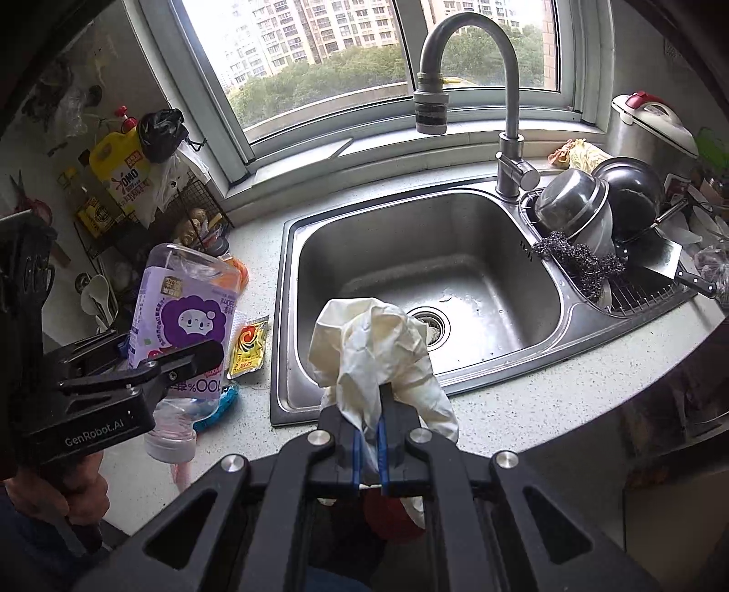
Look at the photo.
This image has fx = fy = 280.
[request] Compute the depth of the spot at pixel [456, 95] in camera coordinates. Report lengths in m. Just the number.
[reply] 0.492
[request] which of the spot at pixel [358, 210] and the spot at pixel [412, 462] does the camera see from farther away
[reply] spot at pixel [358, 210]
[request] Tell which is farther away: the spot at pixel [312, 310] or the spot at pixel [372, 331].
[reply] spot at pixel [312, 310]
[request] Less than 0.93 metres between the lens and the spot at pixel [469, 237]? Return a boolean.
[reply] true
